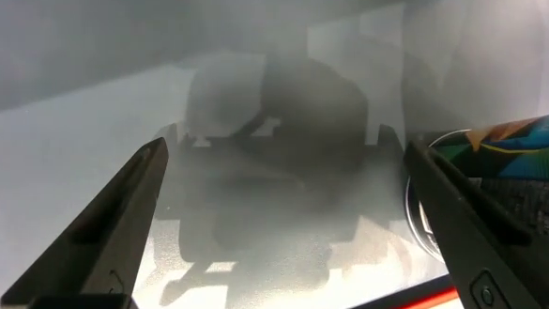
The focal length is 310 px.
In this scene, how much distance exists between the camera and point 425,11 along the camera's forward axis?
0.530 ft

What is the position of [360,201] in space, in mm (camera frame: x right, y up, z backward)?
(42, -23, -150)

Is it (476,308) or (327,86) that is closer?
(476,308)

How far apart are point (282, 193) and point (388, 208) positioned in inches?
2.09

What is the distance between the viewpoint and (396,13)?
6.31 inches

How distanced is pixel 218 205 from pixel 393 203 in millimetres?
86

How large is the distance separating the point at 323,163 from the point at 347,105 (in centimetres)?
3.2

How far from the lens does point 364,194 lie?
0.495 feet

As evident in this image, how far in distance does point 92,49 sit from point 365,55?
0.135 meters

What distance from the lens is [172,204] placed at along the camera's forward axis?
144 millimetres

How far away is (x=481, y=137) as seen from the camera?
12.4 centimetres

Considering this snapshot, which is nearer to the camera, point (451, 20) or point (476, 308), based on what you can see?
point (476, 308)

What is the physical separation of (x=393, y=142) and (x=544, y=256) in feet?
0.278

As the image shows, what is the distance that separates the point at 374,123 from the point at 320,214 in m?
0.053

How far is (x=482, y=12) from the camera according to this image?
0.164 metres

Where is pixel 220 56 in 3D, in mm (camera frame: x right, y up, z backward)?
(-27, 48, -152)

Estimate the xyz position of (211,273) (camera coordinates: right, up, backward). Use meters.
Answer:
(-0.030, -0.057, -0.142)

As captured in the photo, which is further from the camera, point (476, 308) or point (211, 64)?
point (211, 64)

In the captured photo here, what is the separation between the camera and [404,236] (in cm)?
15.0

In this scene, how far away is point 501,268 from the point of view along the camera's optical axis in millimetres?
75

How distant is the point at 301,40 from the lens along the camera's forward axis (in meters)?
0.155
